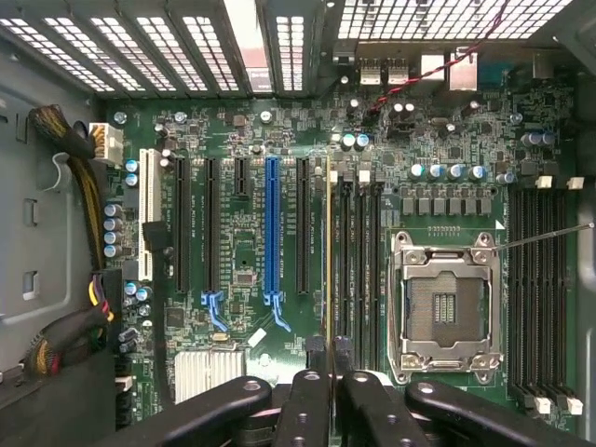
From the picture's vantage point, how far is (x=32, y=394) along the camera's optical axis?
0.530 ft

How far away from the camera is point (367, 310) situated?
249 mm

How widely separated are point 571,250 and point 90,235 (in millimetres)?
327

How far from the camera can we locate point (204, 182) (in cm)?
24.3

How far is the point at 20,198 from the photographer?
18.7 cm

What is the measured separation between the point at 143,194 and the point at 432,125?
0.654 feet

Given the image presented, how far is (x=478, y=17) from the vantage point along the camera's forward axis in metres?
0.191

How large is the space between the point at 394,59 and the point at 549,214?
0.489 ft

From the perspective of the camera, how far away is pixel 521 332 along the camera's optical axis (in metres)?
0.247

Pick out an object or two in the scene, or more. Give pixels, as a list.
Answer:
- ram (328, 242)

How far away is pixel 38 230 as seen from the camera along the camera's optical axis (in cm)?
19.9

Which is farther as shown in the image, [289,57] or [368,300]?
[368,300]

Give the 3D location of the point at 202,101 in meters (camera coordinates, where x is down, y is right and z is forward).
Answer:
(-0.088, -0.065, 0.253)

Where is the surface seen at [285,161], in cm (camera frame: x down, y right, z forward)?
(-4.6, -0.8, 25.2)

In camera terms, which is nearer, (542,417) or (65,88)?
(65,88)

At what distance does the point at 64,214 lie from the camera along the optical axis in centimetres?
22.1

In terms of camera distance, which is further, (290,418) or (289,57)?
(289,57)

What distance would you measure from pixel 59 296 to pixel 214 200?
10.9cm
